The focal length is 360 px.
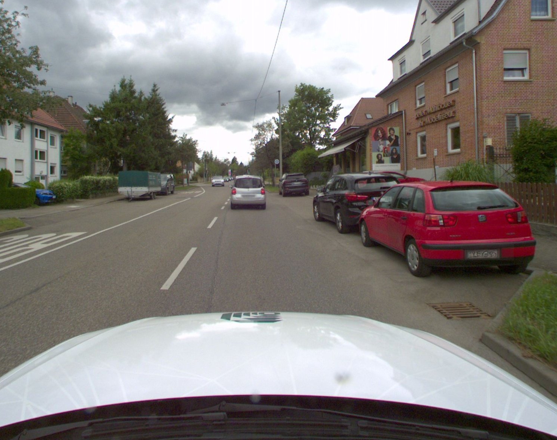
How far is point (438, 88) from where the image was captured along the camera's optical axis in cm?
2143

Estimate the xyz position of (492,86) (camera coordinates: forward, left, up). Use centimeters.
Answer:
(1774, -1013, 636)

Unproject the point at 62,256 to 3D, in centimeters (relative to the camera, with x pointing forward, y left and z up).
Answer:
(692, 428, -71)

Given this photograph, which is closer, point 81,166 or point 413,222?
point 413,222

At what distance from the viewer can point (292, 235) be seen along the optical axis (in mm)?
9412

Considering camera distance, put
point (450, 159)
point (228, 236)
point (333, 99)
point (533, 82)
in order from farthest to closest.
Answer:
point (333, 99), point (450, 159), point (533, 82), point (228, 236)

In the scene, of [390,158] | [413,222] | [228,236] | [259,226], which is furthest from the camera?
[390,158]

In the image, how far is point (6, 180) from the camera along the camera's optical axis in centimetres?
1729

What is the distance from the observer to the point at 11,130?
26.6 metres

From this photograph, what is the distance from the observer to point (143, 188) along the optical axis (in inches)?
974

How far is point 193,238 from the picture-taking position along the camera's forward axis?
883 centimetres

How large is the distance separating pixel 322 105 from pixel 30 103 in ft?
129

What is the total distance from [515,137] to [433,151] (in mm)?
12330

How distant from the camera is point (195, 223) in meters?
11.6

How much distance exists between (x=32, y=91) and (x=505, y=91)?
2044 cm

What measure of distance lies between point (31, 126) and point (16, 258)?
28.9m

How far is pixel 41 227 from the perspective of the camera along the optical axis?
11468 mm

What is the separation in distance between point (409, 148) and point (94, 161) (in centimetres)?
3287

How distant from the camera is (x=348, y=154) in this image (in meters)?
37.1

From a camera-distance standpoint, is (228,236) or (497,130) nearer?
(228,236)

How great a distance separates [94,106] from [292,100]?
2489cm

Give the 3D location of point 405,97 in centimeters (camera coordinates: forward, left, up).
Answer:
(2576, -881, 859)

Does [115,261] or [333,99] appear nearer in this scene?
[115,261]
